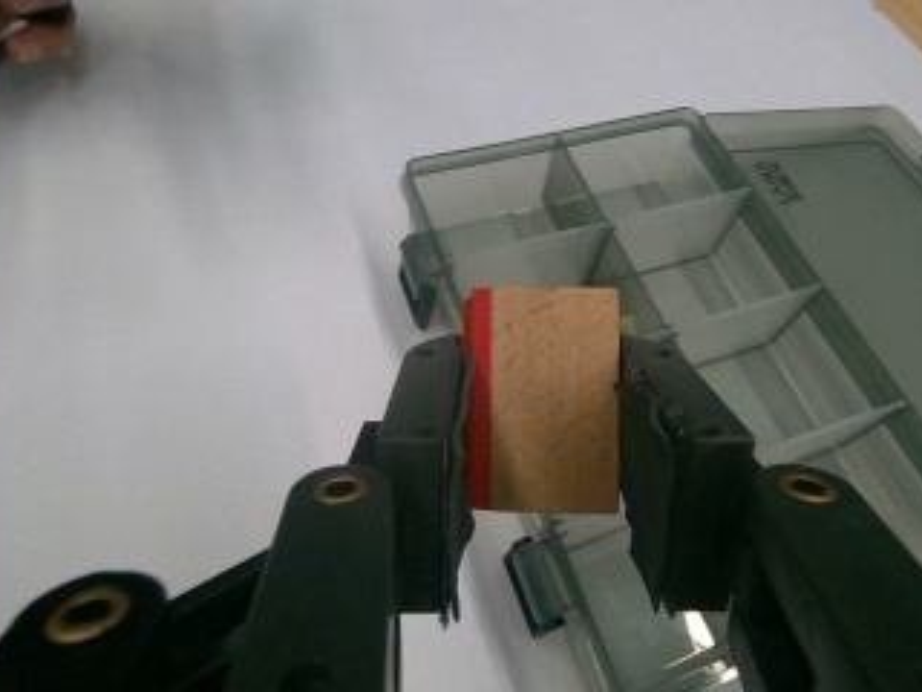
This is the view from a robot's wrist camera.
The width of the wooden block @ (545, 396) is 1.9 cm.
